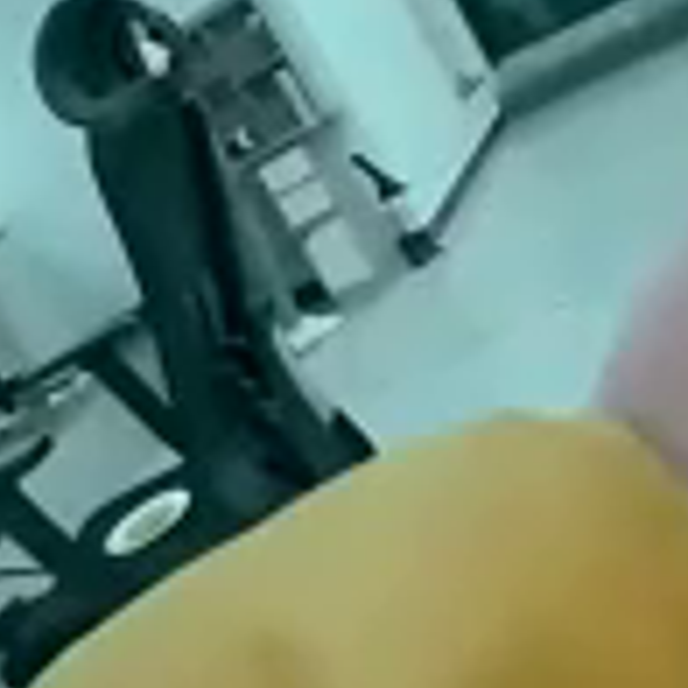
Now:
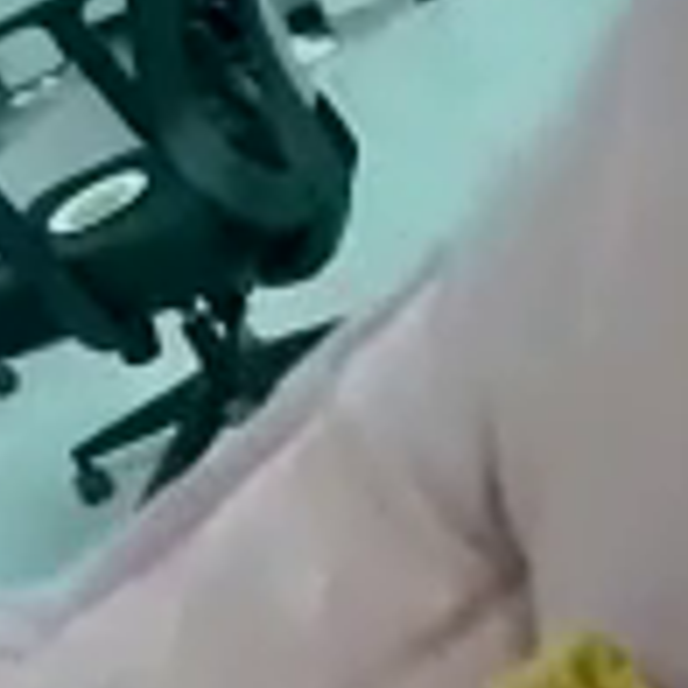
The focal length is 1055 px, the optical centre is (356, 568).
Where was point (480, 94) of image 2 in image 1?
[482, 355]
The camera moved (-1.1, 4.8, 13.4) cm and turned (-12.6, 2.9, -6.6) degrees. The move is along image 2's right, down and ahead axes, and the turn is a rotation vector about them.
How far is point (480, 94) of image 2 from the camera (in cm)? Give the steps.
Same point in image 1: (482, 355)
Lens distortion: too large to triangulate
Estimated depth ≈ 254.8 cm
